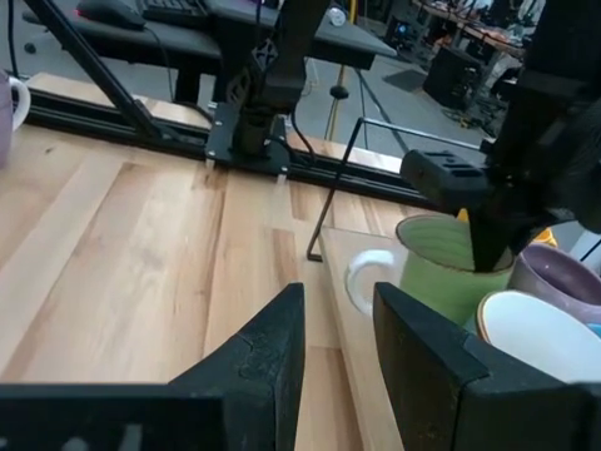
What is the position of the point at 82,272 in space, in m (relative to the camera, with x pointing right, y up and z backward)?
(-0.208, -0.045, -0.384)

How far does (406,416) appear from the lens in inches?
3.31

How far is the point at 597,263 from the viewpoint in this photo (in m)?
2.36

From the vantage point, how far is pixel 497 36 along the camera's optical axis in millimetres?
4215

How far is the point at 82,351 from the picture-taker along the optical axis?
32.3 cm

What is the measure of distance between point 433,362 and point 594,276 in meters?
0.35

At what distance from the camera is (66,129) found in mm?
564

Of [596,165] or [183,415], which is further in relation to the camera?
[596,165]

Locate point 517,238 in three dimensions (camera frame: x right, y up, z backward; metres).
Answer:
(0.164, -0.010, -0.302)

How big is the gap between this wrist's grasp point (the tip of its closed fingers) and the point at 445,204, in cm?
17.2

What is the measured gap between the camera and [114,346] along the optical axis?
13.14 inches

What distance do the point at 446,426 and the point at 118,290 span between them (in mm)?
371

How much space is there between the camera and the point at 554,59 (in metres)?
0.24

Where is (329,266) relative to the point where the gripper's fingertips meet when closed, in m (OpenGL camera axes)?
(0.019, -0.023, -0.313)

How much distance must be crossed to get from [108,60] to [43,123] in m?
0.31

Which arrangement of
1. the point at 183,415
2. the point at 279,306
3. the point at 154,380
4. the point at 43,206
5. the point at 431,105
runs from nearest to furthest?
the point at 183,415, the point at 279,306, the point at 154,380, the point at 43,206, the point at 431,105

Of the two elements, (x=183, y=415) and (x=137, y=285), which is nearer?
(x=183, y=415)

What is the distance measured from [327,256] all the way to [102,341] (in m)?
0.23

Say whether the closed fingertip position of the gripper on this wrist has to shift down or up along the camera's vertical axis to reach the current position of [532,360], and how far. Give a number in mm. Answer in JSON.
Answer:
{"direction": "down", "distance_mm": 53}

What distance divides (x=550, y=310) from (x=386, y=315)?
216 millimetres

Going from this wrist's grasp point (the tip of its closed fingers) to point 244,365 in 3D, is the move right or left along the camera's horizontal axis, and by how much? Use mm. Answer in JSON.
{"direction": "left", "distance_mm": 21}

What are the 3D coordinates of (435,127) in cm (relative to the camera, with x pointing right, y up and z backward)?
(129.2, 94.2, -385.5)

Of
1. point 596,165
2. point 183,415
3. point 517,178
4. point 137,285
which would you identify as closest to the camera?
point 183,415

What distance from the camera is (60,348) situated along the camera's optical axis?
31.9cm

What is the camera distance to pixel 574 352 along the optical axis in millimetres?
228

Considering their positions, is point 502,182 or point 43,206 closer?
point 502,182

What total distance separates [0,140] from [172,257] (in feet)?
0.77
